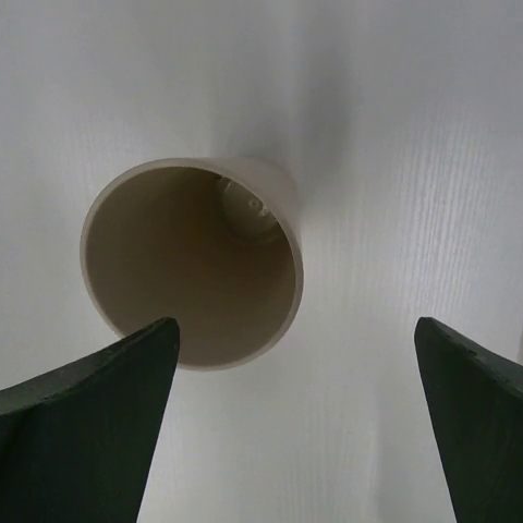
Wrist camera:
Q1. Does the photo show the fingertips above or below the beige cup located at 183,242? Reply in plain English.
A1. In the photo, the fingertips are below the beige cup located at 183,242.

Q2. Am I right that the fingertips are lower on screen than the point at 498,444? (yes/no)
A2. No.

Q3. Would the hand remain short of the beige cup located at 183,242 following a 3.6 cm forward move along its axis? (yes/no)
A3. yes

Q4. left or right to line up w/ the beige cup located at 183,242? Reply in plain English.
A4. To center on the beige cup located at 183,242, the arm must translate left.

